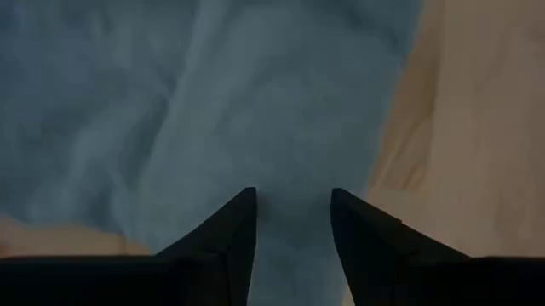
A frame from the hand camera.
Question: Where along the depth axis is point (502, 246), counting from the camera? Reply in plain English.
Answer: Point (502, 246) sits about 17.0cm away.

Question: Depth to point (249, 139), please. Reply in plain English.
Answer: Depth: 17.7cm.

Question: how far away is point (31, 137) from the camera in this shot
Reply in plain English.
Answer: Roughly 18.0cm.

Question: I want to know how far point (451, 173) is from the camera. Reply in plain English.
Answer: Around 17.6cm.

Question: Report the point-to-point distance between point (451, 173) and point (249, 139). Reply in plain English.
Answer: Approximately 13.2cm.

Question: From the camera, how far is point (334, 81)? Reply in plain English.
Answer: It's roughly 18.0cm from the lens.

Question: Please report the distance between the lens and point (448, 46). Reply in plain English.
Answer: Maybe 18.7cm.

